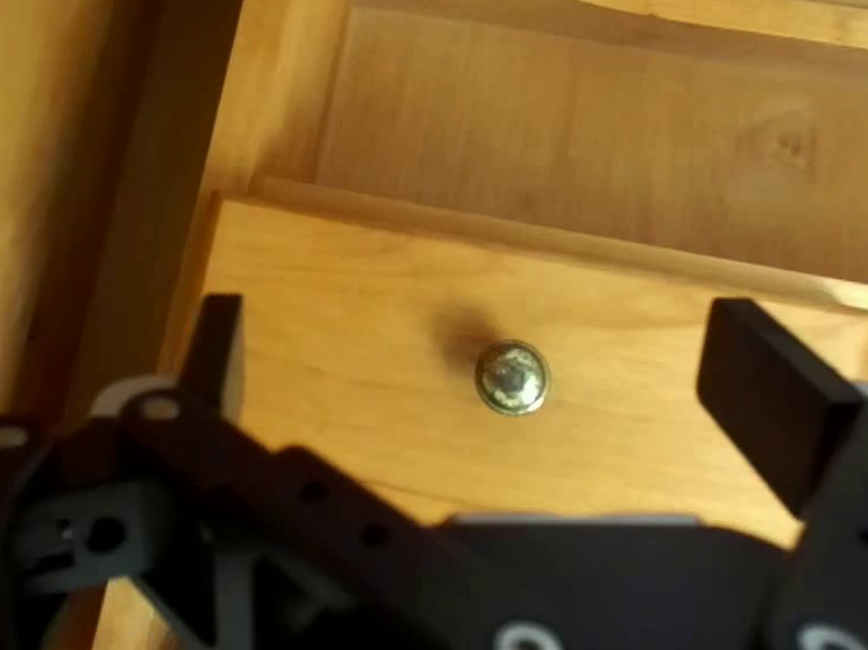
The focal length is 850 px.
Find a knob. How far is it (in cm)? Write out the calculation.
Location: (512, 379)
Endpoints: (474, 378), (548, 378)
Apparent span = 548 - 474 = 74 px
Actual span ≈ 2.0 cm
Distance from the camera = focal length · actual span / apparent span = 850 · 2.0 / 74 = 23.0 cm
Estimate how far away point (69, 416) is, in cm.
42.8
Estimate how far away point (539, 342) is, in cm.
25.5
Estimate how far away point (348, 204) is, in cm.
28.5
